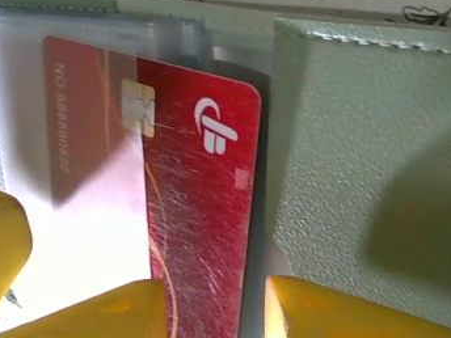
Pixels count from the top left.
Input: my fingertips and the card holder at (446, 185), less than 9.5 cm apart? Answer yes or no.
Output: yes
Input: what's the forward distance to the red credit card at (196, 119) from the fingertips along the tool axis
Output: 1.8 cm from the fingertips.
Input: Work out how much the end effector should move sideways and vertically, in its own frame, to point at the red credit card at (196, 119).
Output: You'd move 0.4 cm to the left and 2.8 cm up.
